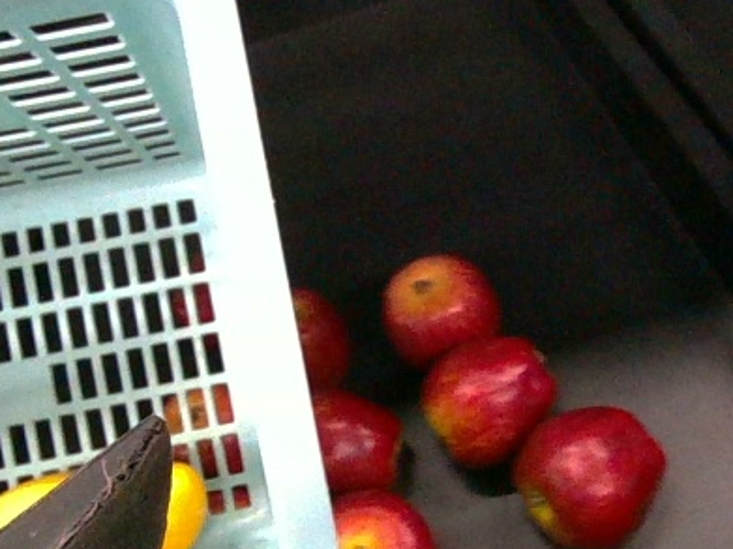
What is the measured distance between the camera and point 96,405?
0.406 metres

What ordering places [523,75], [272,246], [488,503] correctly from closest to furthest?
1. [272,246]
2. [488,503]
3. [523,75]

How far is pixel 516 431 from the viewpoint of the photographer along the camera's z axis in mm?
445

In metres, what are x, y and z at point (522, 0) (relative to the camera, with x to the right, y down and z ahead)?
(0.165, -0.289, 0.781)

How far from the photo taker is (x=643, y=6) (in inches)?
25.36

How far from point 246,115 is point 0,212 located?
0.248 meters

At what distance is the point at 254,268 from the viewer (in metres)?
0.213

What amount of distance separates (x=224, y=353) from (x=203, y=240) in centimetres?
6.2

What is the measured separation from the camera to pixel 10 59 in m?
0.280

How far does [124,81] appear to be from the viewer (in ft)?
0.992

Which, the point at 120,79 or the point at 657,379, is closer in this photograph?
the point at 120,79

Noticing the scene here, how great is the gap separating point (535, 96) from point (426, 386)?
1.157 ft

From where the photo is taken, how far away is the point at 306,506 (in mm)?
205

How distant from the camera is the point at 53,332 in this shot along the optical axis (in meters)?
0.415

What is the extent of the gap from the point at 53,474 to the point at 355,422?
0.160 metres

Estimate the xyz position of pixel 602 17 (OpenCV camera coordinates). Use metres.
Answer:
(0.211, -0.230, 0.656)

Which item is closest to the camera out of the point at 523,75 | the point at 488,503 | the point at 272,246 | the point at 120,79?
the point at 272,246

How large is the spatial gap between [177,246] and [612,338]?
0.984 feet

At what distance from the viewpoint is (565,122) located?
664 mm

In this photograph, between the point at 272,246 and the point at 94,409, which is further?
the point at 94,409

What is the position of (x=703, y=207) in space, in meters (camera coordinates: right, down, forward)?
(0.244, -0.049, 0.525)

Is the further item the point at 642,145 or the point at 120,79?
the point at 642,145

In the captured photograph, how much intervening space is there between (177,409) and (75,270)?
93 mm
